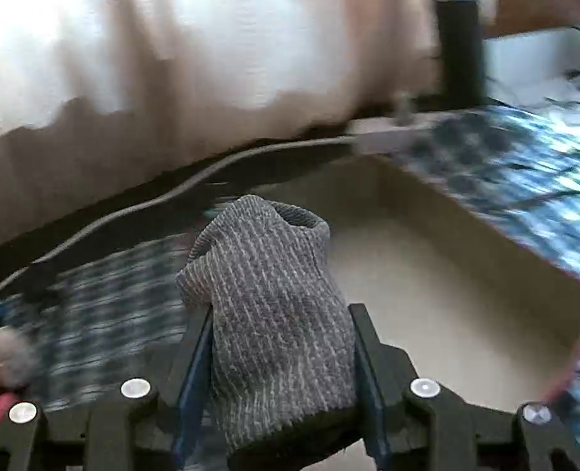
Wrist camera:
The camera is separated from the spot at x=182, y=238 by 40.0 cm.
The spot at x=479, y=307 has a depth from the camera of 23.7 cm.
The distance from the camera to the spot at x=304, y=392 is 9.3 cm.
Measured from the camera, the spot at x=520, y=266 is 20.1 cm away.
